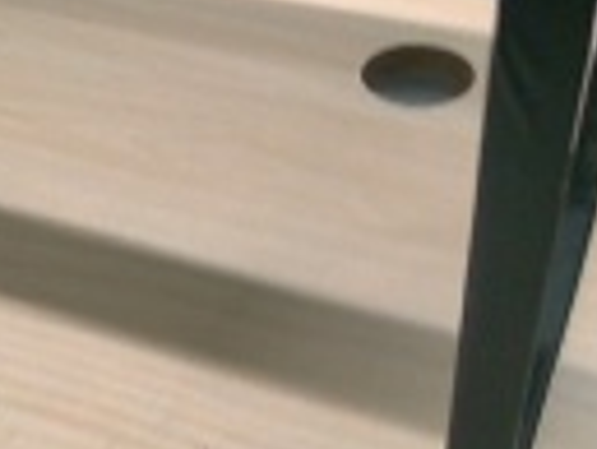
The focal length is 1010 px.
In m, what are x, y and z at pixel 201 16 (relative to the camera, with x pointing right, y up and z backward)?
(-0.045, 0.094, -0.453)

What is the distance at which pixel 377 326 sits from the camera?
1.021 ft

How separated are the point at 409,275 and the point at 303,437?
71mm

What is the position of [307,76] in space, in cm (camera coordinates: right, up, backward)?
(0.3, 6.0, -41.4)

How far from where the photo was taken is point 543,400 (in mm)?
290

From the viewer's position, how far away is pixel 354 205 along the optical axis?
1.157 feet

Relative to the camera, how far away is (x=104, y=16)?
45.7 centimetres

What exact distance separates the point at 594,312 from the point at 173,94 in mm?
187

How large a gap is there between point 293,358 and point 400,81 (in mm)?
151

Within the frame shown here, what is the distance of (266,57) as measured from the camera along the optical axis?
0.425 meters

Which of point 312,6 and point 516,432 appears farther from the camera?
point 312,6

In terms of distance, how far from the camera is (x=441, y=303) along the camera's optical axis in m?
0.318

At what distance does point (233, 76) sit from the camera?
0.416 meters

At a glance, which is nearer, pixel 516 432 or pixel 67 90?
pixel 516 432

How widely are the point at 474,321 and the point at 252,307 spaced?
0.560ft

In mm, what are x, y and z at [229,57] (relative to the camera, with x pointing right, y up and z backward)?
(-30, 70, -426)

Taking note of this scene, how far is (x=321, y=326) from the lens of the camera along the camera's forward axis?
31.2cm

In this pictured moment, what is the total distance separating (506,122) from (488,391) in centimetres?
4.9

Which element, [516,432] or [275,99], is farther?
[275,99]

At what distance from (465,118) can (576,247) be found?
0.078 metres

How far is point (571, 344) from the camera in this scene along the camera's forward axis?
0.998 ft
